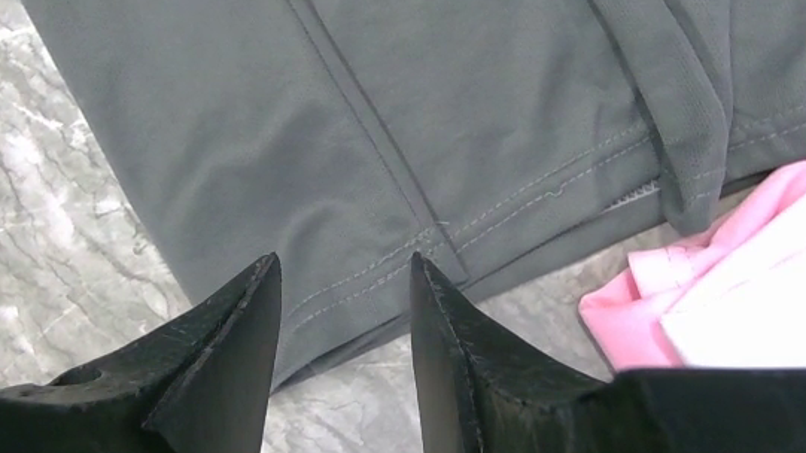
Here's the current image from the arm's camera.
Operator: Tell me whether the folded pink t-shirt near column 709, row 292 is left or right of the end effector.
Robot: Right
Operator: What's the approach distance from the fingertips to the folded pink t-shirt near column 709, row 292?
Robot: 0.5 inches
